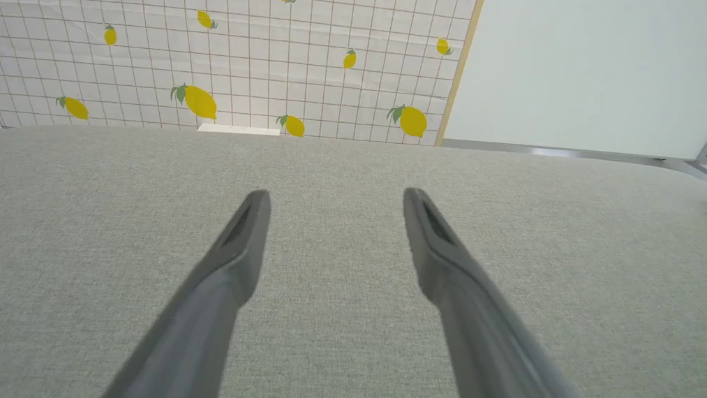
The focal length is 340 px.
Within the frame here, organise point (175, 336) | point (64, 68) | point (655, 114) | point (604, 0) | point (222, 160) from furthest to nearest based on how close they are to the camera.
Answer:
point (655, 114)
point (604, 0)
point (64, 68)
point (222, 160)
point (175, 336)

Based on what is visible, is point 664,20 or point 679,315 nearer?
point 679,315

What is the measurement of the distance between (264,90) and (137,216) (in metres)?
0.694

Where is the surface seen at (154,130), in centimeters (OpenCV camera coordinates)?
(-25.5, -8.8, 41.3)

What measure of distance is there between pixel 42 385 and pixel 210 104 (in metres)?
0.844

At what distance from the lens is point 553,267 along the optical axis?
0.295 meters

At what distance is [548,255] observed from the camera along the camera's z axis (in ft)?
1.008

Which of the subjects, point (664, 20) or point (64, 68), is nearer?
point (64, 68)

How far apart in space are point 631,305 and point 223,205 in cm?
33.6

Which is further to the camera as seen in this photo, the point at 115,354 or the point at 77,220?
the point at 77,220

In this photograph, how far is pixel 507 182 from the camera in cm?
41.0

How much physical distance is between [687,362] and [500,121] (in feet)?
3.536

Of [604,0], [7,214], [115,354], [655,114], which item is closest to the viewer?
[115,354]

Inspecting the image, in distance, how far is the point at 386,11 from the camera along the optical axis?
2.645 feet

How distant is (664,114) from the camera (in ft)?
4.170

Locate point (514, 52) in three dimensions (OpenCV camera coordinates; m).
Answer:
(0.502, -0.460, 1.067)

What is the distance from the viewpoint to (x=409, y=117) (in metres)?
0.979

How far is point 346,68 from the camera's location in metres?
0.876

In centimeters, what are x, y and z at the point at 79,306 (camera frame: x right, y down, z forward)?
(-17.3, 6.9, 20.2)

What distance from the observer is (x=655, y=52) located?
3.683 ft

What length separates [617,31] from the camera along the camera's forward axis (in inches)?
42.02

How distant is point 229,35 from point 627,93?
131.7 centimetres

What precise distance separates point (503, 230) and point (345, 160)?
179 mm
